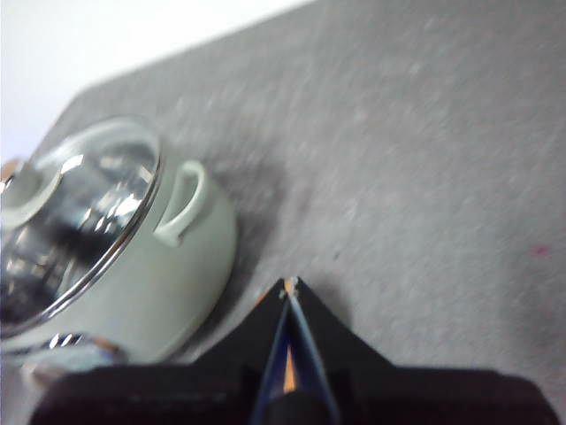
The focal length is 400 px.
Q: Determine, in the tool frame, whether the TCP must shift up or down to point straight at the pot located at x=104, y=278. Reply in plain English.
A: In the tool frame, pointing straight at the pot located at x=104, y=278 requires the gripper to move down.
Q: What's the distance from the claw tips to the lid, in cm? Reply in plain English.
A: Measured at the fingertips, my distance to the lid is 37.3cm.
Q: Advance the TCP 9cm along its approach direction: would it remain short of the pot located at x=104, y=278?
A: Yes
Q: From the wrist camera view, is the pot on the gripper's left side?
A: Yes
